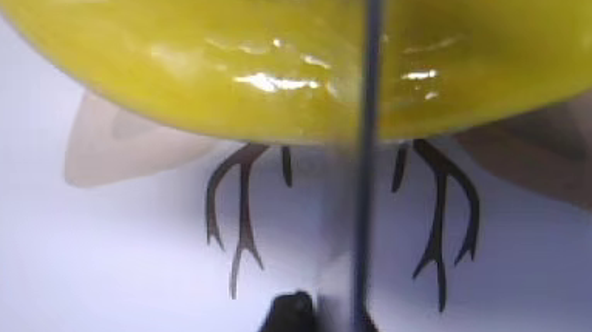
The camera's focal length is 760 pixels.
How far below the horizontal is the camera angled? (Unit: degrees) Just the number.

78

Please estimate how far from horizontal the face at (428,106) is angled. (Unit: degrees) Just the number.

18

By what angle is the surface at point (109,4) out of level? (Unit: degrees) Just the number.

13

